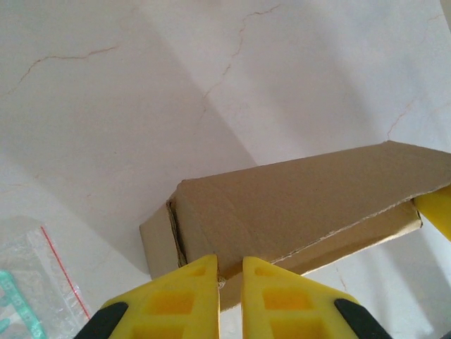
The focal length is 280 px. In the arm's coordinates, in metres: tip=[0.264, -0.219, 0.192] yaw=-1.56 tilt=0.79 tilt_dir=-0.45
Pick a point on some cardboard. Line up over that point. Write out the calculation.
Cardboard: pixel (299, 215)
Spot straight below the gripper: (230, 272)
Offset right in the picture ≈ 0.032 m
Offset up in the picture ≈ 0.021 m
Picture right, in the arm's axes = (cos(yaw), sin(yaw)) = (cos(-1.56), sin(-1.56)) = (0.011, -1.000)
Picture up, in the arm's axes = (-sin(yaw), cos(yaw)) = (1.000, 0.011)
Move = offset right · picture right + offset up · picture up = 0.032 · (0.011, -1.000) + 0.021 · (1.000, 0.011) = (0.021, -0.032) m
Target = tip + move = (0.264, -0.219) + (0.021, -0.032) = (0.285, -0.251) m
Length of the move = √(0.021² + (-0.032)²) = 0.038 m
Lined up to begin with (within 0.02 m)? 0.038 ≥ 0.02, so no
